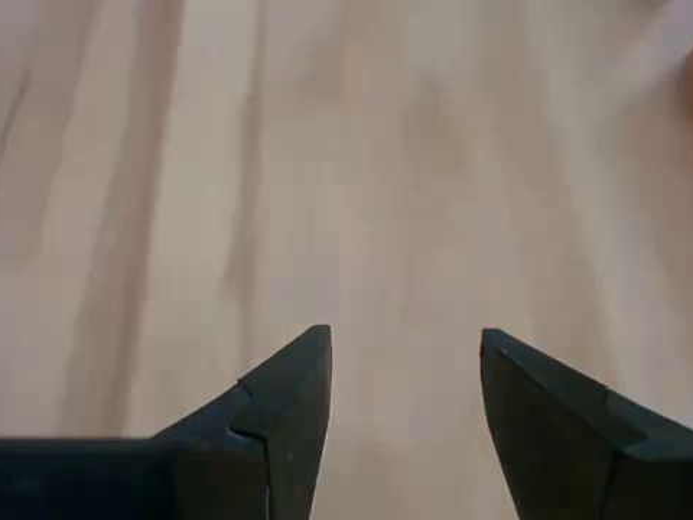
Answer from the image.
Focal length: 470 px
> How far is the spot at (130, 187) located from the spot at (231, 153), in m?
It comes to 0.052 meters.
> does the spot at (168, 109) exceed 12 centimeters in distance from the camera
yes
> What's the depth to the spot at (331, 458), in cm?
Estimated at 19.4 centimeters.
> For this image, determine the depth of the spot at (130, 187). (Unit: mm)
Maybe 229 millimeters.
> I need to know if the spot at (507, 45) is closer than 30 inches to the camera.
yes
